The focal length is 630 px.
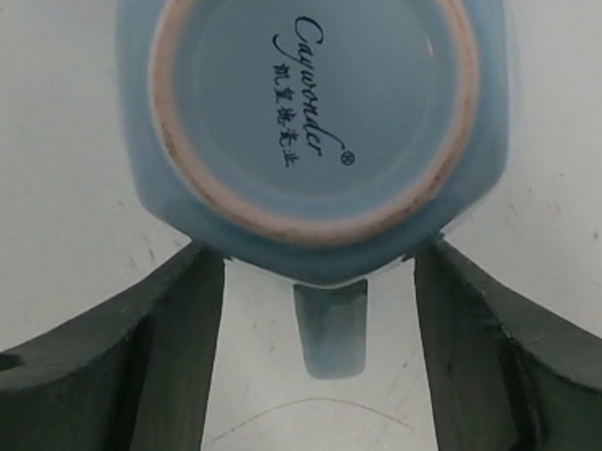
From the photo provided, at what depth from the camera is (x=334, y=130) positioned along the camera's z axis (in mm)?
89

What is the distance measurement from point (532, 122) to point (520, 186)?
0.82 inches

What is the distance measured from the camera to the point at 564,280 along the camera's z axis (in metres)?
0.205

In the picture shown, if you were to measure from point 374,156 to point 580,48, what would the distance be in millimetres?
134

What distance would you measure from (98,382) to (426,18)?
0.062 m

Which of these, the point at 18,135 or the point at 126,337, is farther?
the point at 18,135

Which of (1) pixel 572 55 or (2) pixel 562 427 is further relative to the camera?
(1) pixel 572 55

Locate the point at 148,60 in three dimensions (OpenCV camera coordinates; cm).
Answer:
(-2.1, -2.3, 8.5)

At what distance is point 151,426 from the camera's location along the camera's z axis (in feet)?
0.309

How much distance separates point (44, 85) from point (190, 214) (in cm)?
13.1

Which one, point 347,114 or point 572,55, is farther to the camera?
point 572,55

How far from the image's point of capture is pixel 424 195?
0.090m

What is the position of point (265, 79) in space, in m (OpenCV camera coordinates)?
(-0.005, -0.020, 0.087)

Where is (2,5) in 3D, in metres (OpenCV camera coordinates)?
(-0.093, -0.069, 0.194)

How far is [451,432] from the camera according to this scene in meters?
0.115

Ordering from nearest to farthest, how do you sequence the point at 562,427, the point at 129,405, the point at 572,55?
the point at 562,427 → the point at 129,405 → the point at 572,55

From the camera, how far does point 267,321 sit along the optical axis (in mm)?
211

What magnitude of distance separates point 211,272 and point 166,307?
0.122 feet

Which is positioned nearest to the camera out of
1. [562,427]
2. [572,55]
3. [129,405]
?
[562,427]

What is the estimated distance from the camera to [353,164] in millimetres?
90

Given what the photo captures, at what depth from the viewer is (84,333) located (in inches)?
3.61

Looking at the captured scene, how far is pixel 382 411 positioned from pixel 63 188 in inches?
5.07

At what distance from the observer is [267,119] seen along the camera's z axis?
88mm
